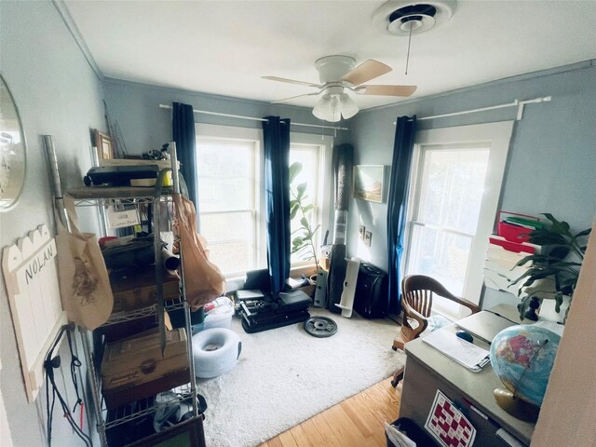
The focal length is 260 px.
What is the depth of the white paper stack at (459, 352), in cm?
141.6
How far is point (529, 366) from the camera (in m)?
0.956
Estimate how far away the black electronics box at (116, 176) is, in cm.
109.1
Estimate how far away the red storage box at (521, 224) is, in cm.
194.2
